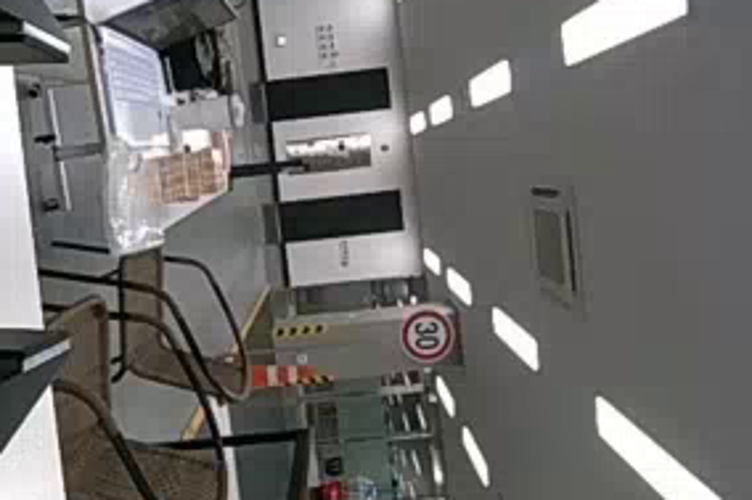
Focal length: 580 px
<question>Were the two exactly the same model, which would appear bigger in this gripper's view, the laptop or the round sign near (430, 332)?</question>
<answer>The laptop</answer>
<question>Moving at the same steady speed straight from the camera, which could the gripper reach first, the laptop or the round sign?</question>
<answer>The laptop</answer>
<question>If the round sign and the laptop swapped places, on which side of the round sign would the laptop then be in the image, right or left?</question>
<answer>Right</answer>
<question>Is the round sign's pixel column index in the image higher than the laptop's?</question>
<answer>Yes</answer>
